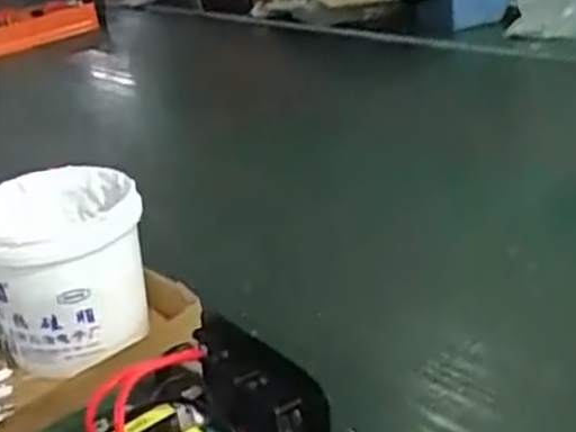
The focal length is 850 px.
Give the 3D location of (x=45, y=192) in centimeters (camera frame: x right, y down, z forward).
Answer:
(-19.8, -1.9, 68.5)

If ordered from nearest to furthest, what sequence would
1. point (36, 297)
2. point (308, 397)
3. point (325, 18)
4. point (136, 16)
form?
point (308, 397)
point (36, 297)
point (325, 18)
point (136, 16)

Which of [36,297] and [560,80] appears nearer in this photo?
[36,297]

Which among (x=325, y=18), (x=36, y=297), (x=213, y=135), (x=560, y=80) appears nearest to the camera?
(x=36, y=297)

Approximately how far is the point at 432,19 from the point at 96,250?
39.35 inches

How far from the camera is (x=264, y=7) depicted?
64.31 inches

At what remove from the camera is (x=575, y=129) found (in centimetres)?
144.4

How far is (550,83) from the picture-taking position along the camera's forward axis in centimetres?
137.5

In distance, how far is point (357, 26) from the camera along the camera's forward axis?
1.539 m

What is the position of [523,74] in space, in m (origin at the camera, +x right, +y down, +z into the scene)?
(0.377, -0.226, 1.369)

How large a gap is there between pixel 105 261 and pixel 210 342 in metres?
0.102

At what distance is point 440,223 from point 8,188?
1113 mm

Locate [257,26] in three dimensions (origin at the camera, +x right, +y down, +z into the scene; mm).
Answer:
(-60, -363, 1617)

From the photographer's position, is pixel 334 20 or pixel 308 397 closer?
pixel 308 397

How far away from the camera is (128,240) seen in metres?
0.591

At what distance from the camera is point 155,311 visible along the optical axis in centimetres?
67.1

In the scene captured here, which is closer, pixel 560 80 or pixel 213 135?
pixel 213 135

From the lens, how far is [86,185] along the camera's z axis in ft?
2.159

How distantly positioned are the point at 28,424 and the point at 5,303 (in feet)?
0.335

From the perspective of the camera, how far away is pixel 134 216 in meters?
0.592

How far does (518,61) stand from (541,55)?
0.135 ft

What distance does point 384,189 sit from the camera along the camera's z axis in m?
1.682

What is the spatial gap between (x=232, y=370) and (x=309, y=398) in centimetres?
6.4
